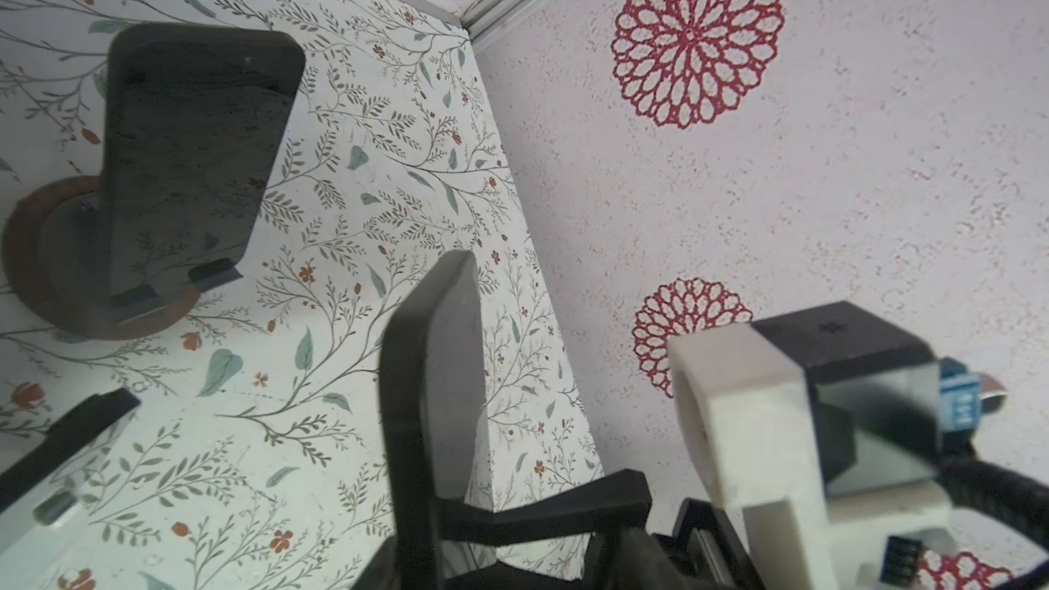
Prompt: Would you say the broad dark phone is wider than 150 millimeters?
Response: No

